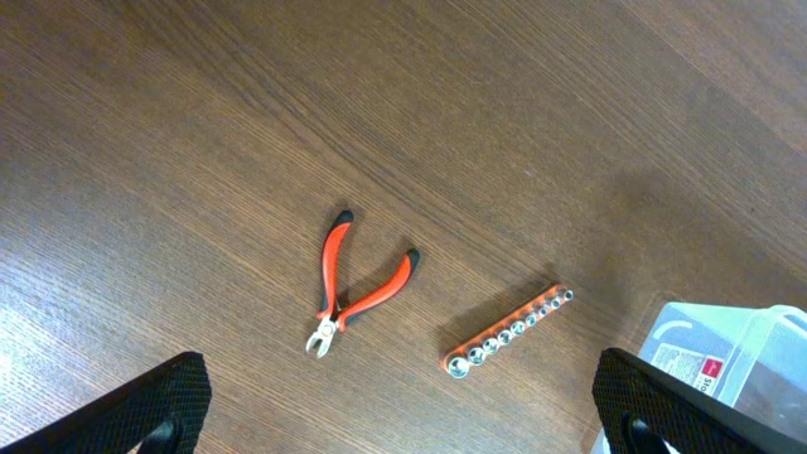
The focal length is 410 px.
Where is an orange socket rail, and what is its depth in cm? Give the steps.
Pixel: (467, 357)
Edge pixels: (447, 371), (566, 286)
Apparent span = √((566 − 447)² + (371 − 286)²) = 146 px
Actual span ≈ 12.3 cm
Distance = focal length × actual span ÷ apparent span = 410 × 12.3 ÷ 146 = 34.5 cm
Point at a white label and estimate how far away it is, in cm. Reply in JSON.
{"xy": [696, 367], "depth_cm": 29.6}
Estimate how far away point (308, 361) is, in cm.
30.9
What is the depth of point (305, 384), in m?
0.308
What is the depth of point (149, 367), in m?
0.288
